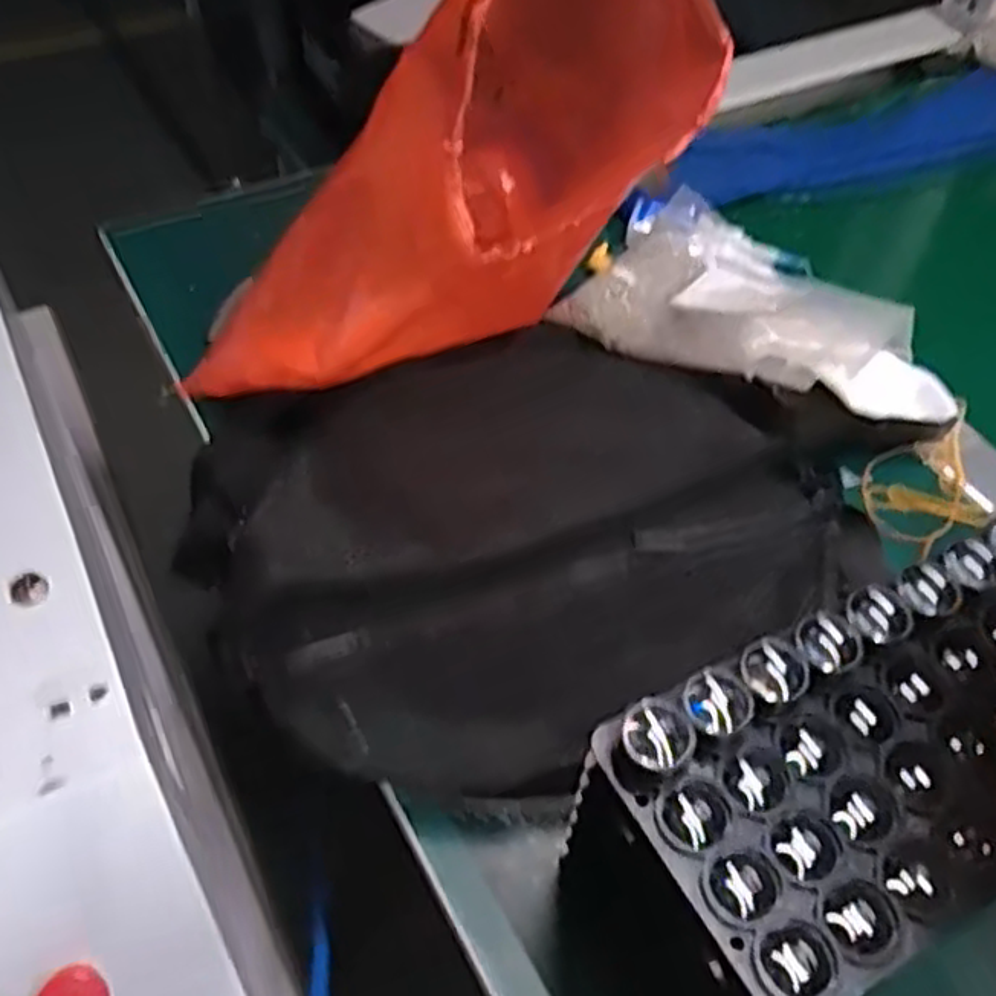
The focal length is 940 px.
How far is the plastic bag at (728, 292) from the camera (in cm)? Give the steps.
Opposite edges: (618, 255), (958, 416)
True size ≈ 22.7 cm
Size in pixels = √((958 - 618)² + (416 - 255)²) = 376 px
Depth = focal length · true size / size in pixels = 940 · 22.7 / 376 = 56.8 cm
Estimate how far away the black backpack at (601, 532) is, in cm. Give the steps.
Opposite edges: (211, 430), (937, 430)
True size ≈ 37.0 cm
Size in pixels = 937 - 211 = 726 px
Depth = focal length · true size / size in pixels = 940 · 37.0 / 726 = 47.9 cm
